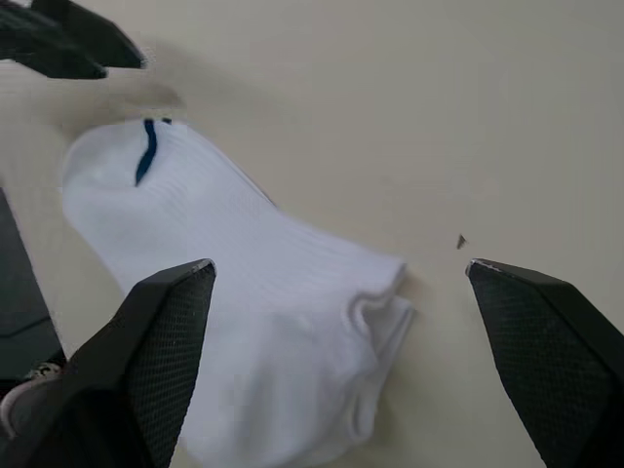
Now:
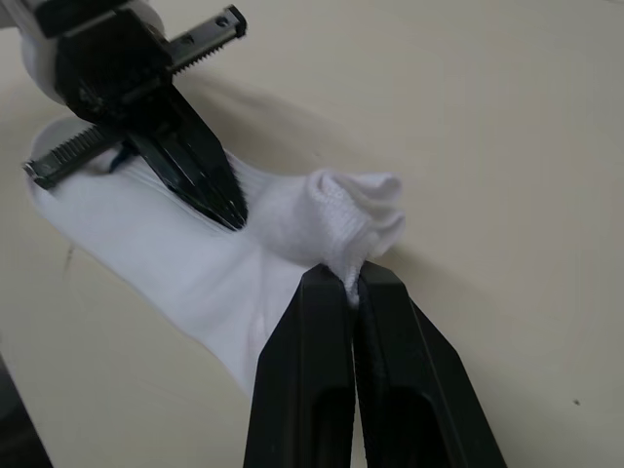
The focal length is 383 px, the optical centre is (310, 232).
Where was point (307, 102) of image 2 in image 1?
[366, 118]
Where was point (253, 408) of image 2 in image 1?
on the gripper
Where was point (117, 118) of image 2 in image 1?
moved
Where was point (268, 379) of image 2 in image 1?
on the gripper
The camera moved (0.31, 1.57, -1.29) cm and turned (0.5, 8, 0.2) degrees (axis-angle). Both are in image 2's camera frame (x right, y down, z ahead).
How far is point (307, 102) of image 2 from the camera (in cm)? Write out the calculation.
Match in image 1: (366, 118)
Lens distortion: small
Corrected for the turn = (366, 118) rotated by (-0.5, -8, -0.2) degrees = (312, 123)
Shift in y = 123 - 102 = 21 px
Pixels from centre = 123 - 232 = -109 px
Depth = (focal length * move down - pixels from centre * move ahead) / shift = (383 * 1.57 - (-109) * (-1.29)) / 21 = (601.31 - 140.61) / 21 = 460.7 / 21 = 21.9 cm
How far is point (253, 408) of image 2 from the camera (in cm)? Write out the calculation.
Match in image 1: it moves with the camera, so can't triangulate
Depth by eye ~ 5.8 cm
